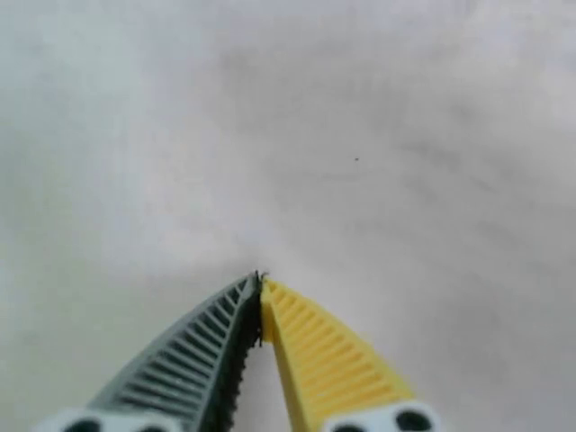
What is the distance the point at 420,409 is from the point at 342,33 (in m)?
0.116

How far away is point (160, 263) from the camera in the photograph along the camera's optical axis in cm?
13.6

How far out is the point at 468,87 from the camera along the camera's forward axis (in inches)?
5.19

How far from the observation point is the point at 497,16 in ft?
0.438

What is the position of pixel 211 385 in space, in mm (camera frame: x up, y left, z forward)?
(-34, 16, 82)

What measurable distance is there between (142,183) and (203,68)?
4.5 centimetres

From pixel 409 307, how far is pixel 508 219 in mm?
41

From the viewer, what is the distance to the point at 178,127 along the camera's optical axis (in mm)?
140

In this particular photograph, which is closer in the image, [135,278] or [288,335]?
[288,335]

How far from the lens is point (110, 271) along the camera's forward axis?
137 mm

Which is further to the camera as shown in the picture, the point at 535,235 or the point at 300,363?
the point at 535,235

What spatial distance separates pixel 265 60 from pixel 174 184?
0.052 meters

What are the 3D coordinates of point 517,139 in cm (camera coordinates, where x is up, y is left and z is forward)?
(2.4, -7.2, 12.9)

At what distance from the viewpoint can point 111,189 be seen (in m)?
0.140

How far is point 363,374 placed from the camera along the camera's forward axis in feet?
0.280

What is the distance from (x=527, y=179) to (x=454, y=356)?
0.195 feet

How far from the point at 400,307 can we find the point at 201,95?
96 mm

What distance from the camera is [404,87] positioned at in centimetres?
13.4

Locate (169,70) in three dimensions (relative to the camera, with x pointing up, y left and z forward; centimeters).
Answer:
(5.1, 4.2, 14.2)

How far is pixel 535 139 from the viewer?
128mm
